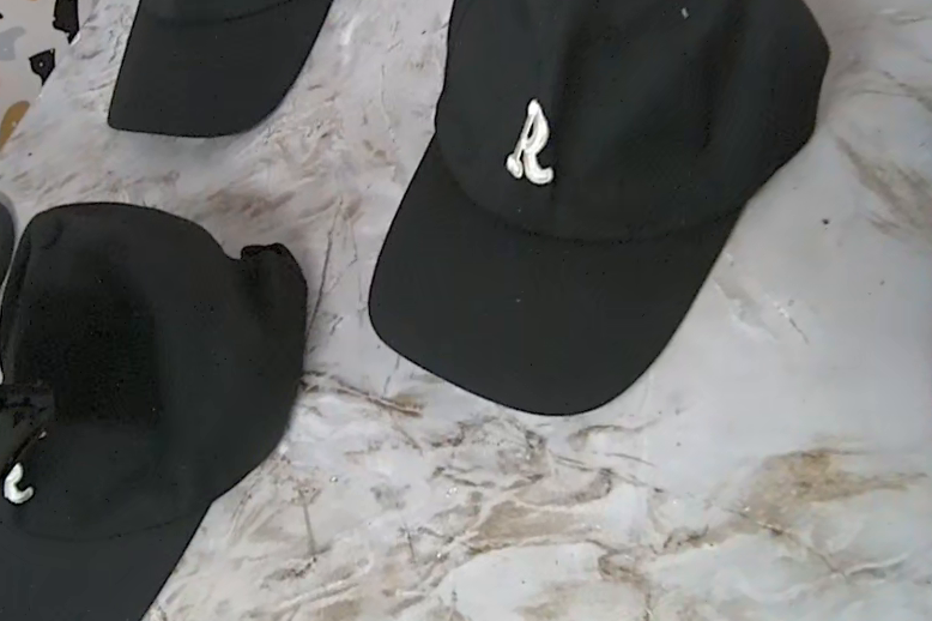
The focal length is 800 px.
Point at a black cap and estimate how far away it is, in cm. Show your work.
Pixel: (635, 42)
Endpoints: (444, 84), (767, 178)
Size in pixels = sqrt((767 - 444)^2 + (178 - 84)^2) = 336 px
Actual size: about 16.2 cm
Distance = focal length * actual size / size in pixels = 800 * 16.2 / 336 = 38.6 cm
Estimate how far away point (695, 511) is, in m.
0.34
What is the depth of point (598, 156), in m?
0.36
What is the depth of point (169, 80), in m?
0.56
